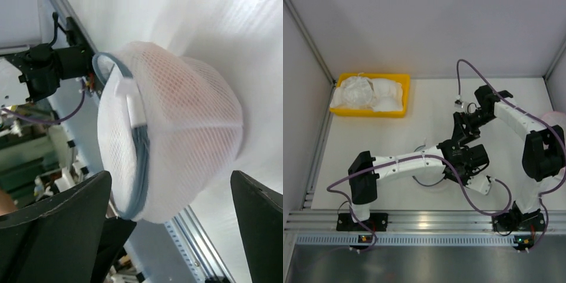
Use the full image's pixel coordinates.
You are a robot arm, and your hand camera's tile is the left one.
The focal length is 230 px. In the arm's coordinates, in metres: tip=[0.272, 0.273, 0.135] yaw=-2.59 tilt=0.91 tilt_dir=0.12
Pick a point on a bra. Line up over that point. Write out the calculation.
Bra: pixel (185, 88)
Spot straight below the gripper: (270, 122)
Offset right in the picture ≈ -0.036 m
Offset up in the picture ≈ 0.039 m
Picture right, in the arm's axes = (cos(yaw), sin(yaw)) = (cos(-2.59), sin(-2.59)) = (-0.852, -0.524)
Picture up, in the arm's axes = (-sin(yaw), cos(yaw)) = (0.524, -0.852)
Move = offset right × picture right + offset up × picture up = -0.036 × (-0.852, -0.524) + 0.039 × (0.524, -0.852) = (0.051, -0.014) m
Target = tip + move = (0.272, 0.273) + (0.051, -0.014) = (0.323, 0.259) m
Distance to move = √(0.051² + (-0.014)²) = 0.053 m
Lined up before moving (within 0.02 m)? 0.053 ≥ 0.02, so no
